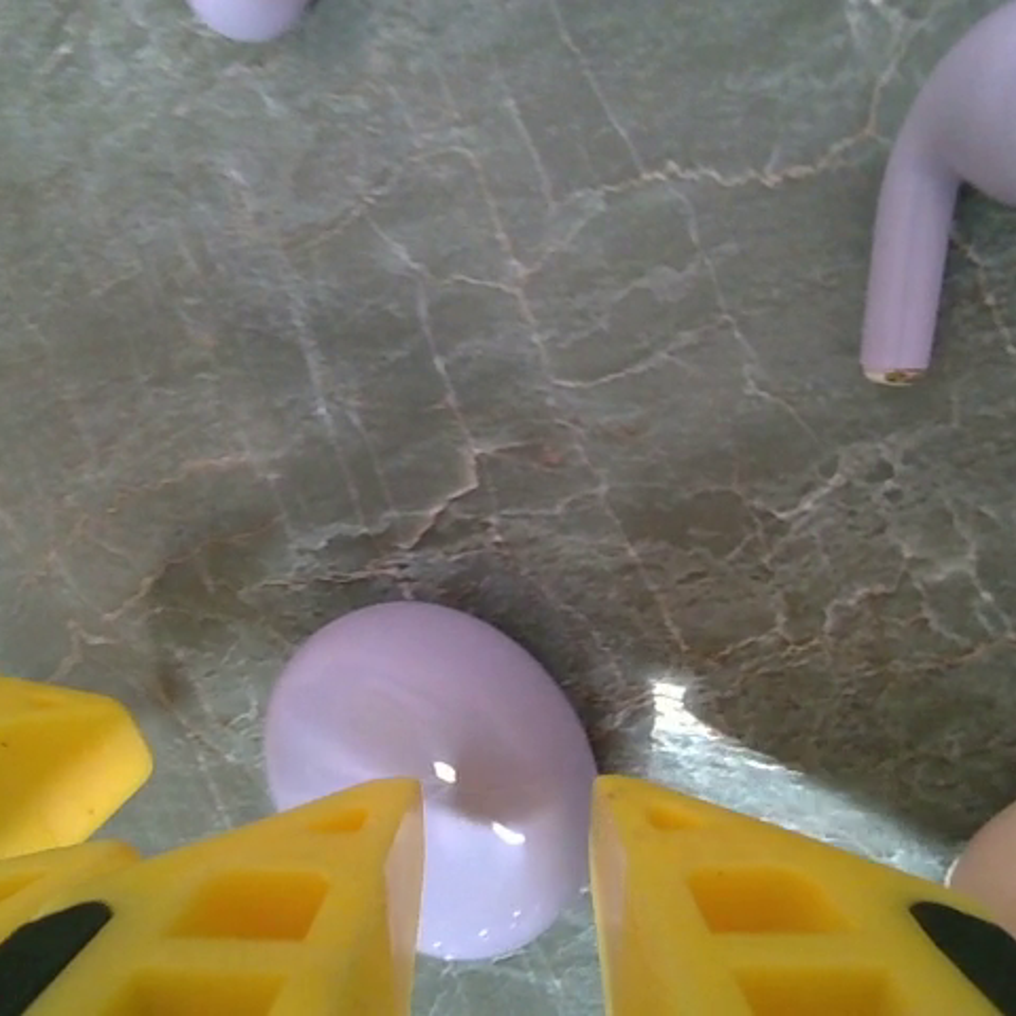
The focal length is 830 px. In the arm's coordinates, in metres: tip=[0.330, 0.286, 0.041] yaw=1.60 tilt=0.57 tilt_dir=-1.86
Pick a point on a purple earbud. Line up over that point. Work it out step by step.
Purple earbud: at (1004, 128)
Spot straight below the gripper: (527, 790)
Offset right in the picture ≈ 0.038 m
Offset up in the picture ≈ 0.069 m
Picture right, in the arm's axes = (cos(yaw), sin(yaw)) = (cos(1.60), sin(1.60)) = (-0.029, 1.000)
Picture up, in the arm's axes = (-sin(yaw), cos(yaw)) = (-1.000, -0.029)
Move = offset right × picture right + offset up × picture up = 0.038 × (-0.029, 1.000) + 0.069 × (-1.000, -0.029) = (-0.070, 0.036) m
Target = tip + move = (0.330, 0.286) + (-0.070, 0.036) = (0.260, 0.322) m
Length of the move = √((-0.070)² + 0.036²) = 0.079 m
Lined up already (within 0.02 m)? 0.079 ≥ 0.02, so no
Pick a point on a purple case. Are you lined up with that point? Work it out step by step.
Purple case: at (432, 750)
Spot straight below the gripper: (527, 790)
Offset right in the picture ≈ -0.012 m
Offset up in the picture ≈ 0.002 m
Picture right, in the arm's axes = (cos(yaw), sin(yaw)) = (cos(1.60), sin(1.60)) = (-0.029, 1.000)
Picture up, in the arm's axes = (-sin(yaw), cos(yaw)) = (-1.000, -0.029)
Move = offset right × picture right + offset up × picture up = -0.012 × (-0.029, 1.000) + 0.002 × (-1.000, -0.029) = (-0.002, -0.012) m
Target = tip + move = (0.330, 0.286) + (-0.002, -0.012) = (0.328, 0.274) m
Length of the move = √((-0.002)² + (-0.012)²) = 0.012 m
Lined up (within 0.02 m)? 0.012 < 0.02, so yes
